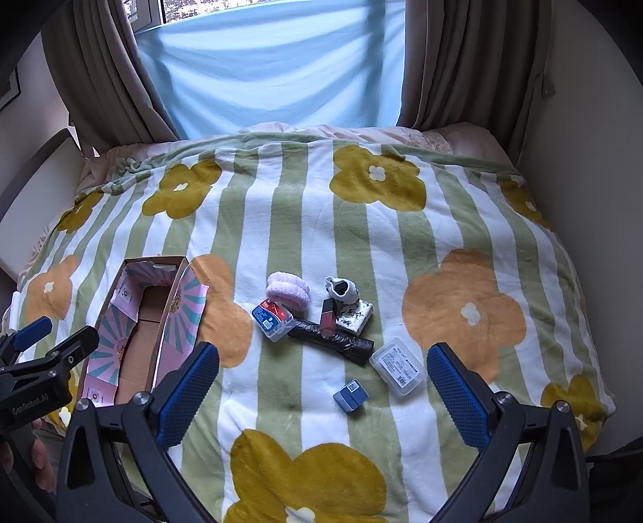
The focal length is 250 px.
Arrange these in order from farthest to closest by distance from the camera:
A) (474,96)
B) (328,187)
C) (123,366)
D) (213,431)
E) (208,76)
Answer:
(208,76) → (474,96) → (328,187) → (123,366) → (213,431)

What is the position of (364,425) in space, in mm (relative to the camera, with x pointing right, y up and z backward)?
(64, -228, -316)

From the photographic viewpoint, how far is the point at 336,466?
259 mm

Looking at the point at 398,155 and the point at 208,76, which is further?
the point at 208,76

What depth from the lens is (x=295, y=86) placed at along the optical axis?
81.1 centimetres

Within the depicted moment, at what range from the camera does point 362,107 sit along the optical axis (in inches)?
35.03

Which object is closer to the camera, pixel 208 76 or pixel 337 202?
pixel 337 202

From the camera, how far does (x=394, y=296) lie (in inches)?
17.77

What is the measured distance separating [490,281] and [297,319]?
0.407 m

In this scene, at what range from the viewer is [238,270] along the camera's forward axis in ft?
1.606

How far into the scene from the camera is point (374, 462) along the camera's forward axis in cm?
25.8

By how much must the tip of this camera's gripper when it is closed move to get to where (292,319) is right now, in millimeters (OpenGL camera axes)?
(-49, -38, -265)

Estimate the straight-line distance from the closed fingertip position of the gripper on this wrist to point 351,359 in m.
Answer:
0.283

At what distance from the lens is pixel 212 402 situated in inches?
13.40

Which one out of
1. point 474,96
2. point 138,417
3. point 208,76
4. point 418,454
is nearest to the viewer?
point 138,417

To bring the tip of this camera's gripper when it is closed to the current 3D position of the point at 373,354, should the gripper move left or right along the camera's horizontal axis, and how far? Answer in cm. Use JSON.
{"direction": "right", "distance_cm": 8.4}

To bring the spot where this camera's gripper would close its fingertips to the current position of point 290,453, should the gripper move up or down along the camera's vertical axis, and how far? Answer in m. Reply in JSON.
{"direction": "down", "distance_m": 0.220}

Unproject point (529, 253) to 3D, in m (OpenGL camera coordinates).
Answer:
(0.484, 0.047, -0.419)

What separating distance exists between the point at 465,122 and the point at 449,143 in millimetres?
180

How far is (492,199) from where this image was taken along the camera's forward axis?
0.508 meters

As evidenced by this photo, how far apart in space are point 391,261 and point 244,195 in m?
0.376

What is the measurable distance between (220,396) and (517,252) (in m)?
0.675

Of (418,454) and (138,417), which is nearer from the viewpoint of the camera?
(138,417)

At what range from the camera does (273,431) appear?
311 millimetres

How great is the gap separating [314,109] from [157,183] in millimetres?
716

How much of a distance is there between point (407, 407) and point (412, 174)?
1.765ft

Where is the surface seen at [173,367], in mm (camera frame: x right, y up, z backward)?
(-241, -153, -326)
